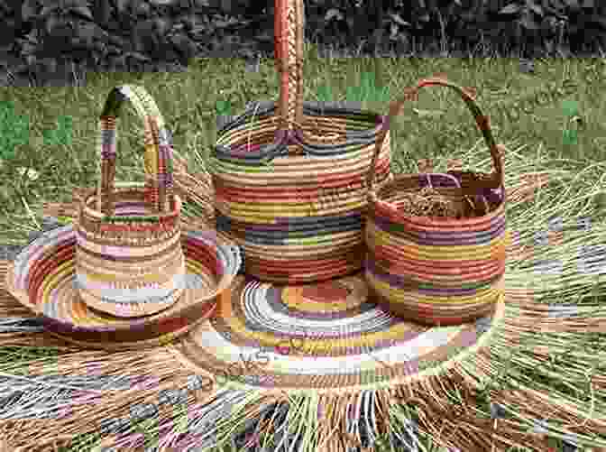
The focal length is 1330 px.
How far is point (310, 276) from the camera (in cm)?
217.6
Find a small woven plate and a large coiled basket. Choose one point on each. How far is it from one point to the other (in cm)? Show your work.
Small woven plate: pixel (110, 331), depth ~ 194.0 cm
Large coiled basket: pixel (439, 244), depth ~ 197.0 cm
Gap across the image ~ 50.0 cm
Depth gap = 197.0 - 194.0 = 3.0 cm
Straight-line distance = sqrt(gap across the image**2 + depth gap**2) = sqrt(50.0**2 + 3.0**2) = 50.1 cm
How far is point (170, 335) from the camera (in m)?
1.991
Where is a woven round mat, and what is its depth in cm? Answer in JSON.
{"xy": [321, 338], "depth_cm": 201.9}
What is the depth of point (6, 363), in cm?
199.8
